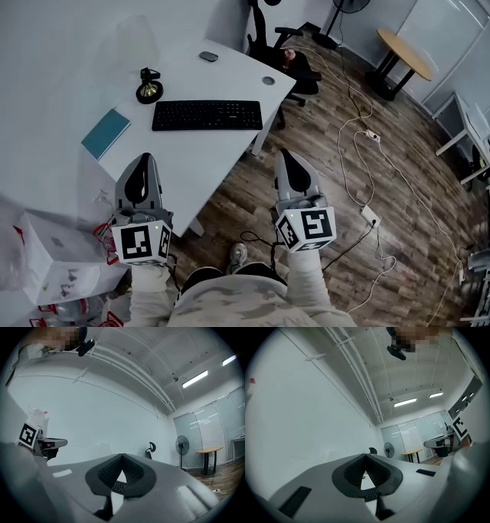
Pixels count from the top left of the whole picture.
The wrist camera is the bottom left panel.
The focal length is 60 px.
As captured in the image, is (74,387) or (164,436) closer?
(74,387)

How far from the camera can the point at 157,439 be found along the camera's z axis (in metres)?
1.560

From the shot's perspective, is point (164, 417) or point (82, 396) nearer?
point (82, 396)

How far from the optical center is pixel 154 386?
1526mm

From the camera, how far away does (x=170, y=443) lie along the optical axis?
7.011 feet

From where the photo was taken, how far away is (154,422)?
173.9cm

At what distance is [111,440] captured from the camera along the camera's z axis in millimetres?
846

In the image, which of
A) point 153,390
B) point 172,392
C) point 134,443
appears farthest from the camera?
point 172,392

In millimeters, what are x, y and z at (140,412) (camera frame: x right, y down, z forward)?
(459, -318, 1454)

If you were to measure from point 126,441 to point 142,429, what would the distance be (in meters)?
0.519

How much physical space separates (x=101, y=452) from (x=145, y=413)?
1.494 metres

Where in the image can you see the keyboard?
[118, 486]

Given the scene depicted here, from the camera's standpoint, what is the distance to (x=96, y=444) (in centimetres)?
71.5

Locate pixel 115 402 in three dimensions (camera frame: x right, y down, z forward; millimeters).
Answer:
(-145, -443, 1109)

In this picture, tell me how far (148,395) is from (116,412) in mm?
2036

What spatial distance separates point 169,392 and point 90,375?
362.6cm

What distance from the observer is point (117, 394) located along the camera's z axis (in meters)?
1.202

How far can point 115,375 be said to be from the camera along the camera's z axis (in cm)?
149.9
